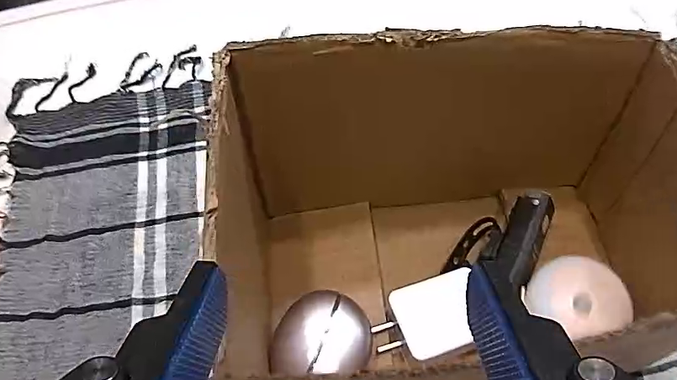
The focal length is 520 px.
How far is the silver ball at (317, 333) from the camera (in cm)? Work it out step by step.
Physical span ≈ 5.1 cm
Endpoints: (274, 333), (372, 333)
Apparent span = 372 - 274 = 98 px
Distance from the camera = focal length × physical span / apparent span = 520 × 5.1 / 98 = 27.1 cm
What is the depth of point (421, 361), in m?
0.256
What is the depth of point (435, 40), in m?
0.234
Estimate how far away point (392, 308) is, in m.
0.275
